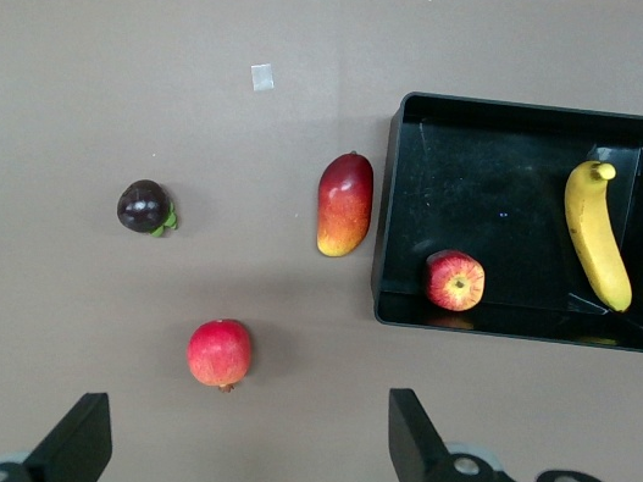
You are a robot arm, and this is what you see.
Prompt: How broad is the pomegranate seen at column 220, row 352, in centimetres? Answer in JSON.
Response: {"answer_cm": 7.8}

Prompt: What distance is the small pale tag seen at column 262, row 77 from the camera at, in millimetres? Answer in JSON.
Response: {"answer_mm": 567}

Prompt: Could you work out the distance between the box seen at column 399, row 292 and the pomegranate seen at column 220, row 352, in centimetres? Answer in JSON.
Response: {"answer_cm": 23.3}

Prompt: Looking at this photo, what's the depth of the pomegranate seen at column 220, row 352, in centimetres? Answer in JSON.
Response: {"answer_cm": 55.0}

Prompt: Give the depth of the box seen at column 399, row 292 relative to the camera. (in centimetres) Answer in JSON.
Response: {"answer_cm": 59.6}

